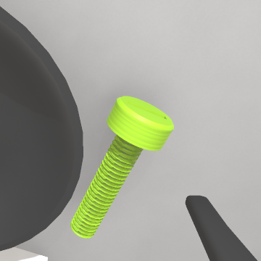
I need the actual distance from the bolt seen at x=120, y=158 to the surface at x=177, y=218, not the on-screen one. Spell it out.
six centimetres
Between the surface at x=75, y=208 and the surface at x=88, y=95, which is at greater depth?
the surface at x=75, y=208
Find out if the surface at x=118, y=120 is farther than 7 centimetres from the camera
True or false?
true
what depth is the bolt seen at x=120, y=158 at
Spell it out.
ten centimetres
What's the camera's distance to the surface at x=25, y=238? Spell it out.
eleven centimetres
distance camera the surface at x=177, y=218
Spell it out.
fourteen centimetres
